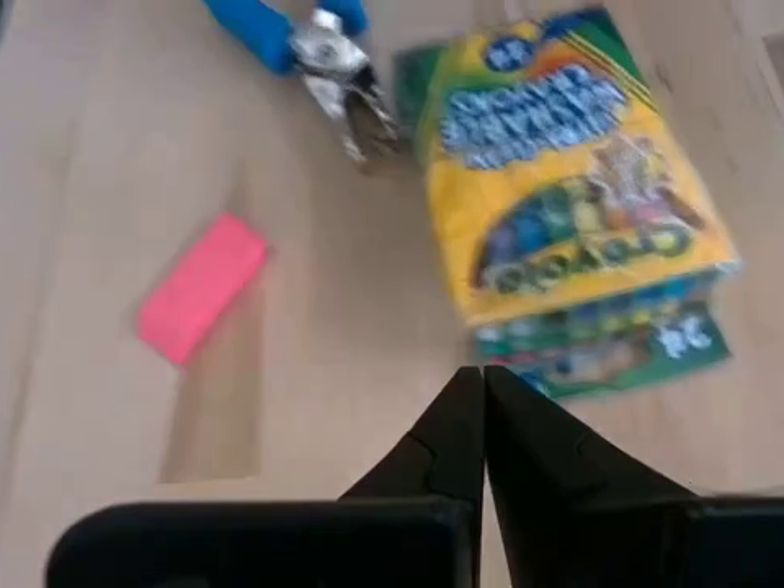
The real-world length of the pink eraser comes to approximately 49 millimeters.
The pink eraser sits 174 millimeters from the camera.
